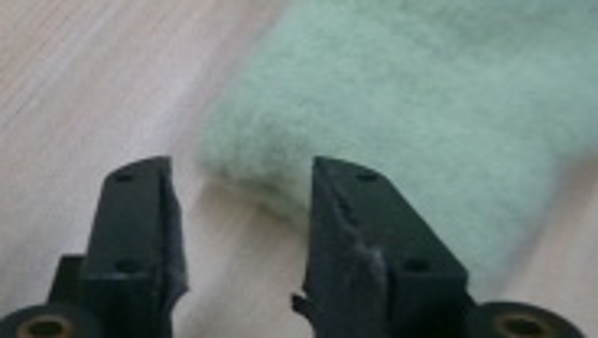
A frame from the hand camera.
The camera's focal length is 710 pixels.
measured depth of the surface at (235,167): 13.2 cm
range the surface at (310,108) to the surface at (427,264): 5.5 cm
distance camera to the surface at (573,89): 14.2 cm
